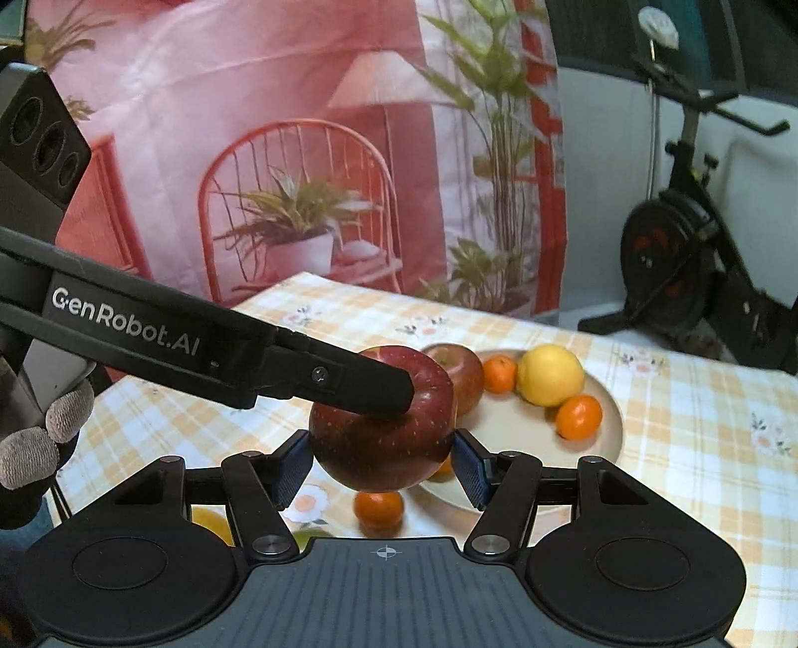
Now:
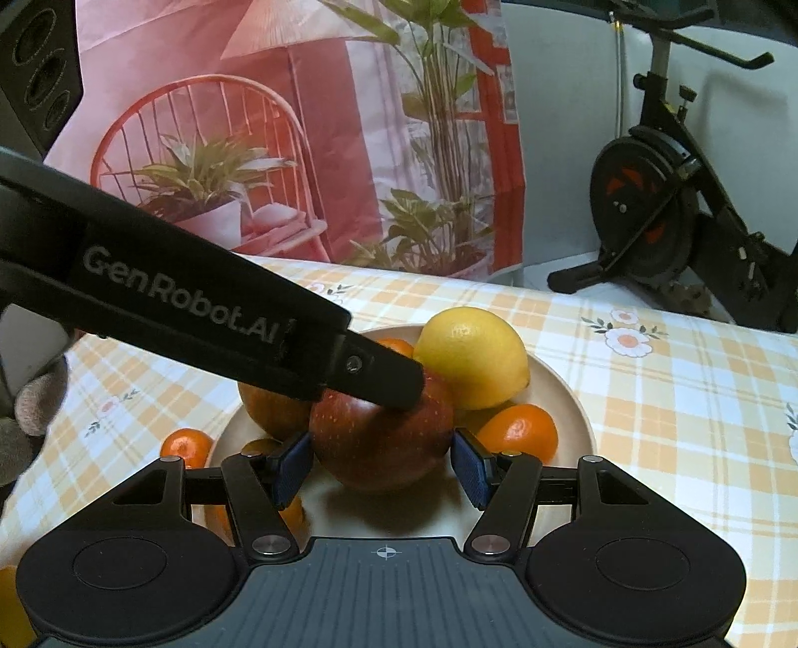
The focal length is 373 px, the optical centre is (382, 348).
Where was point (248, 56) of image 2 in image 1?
[350, 108]
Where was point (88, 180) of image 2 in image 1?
[196, 194]
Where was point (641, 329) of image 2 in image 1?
[652, 361]
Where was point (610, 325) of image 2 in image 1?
[631, 358]
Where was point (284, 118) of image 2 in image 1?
[377, 168]
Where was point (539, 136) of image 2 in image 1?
[579, 193]
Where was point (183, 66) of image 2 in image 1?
[294, 108]
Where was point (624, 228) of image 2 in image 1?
[648, 281]
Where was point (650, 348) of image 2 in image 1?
[658, 373]
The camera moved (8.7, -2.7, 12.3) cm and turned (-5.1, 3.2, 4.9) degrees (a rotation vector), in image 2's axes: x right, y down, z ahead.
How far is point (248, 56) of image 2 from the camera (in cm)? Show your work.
Same point in image 1: (350, 108)
Lens distortion: too large to triangulate
Estimated depth ≈ 45.3 cm
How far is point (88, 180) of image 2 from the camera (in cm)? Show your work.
Same point in image 1: (196, 194)
Lens distortion: too large to triangulate
Estimated depth ≈ 44.1 cm
